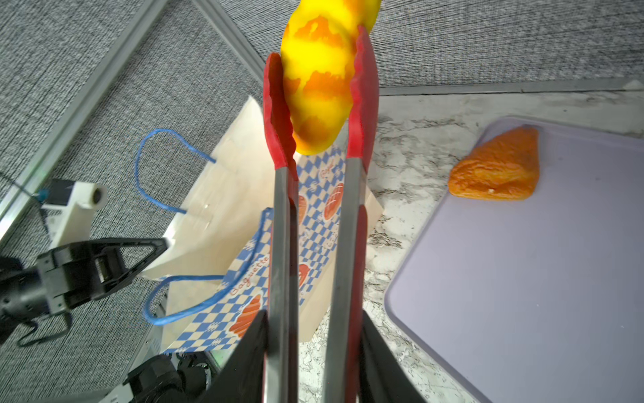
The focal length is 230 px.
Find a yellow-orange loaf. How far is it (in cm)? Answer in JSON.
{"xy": [321, 86], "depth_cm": 10.9}
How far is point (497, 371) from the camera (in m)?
0.287
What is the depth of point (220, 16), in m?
0.663
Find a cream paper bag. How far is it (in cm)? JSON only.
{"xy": [223, 195], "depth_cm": 34.8}
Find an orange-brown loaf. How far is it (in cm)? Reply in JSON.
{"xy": [497, 171], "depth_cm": 33.5}
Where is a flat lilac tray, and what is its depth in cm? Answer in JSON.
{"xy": [522, 279], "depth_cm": 30.8}
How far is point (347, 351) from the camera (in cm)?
6.9
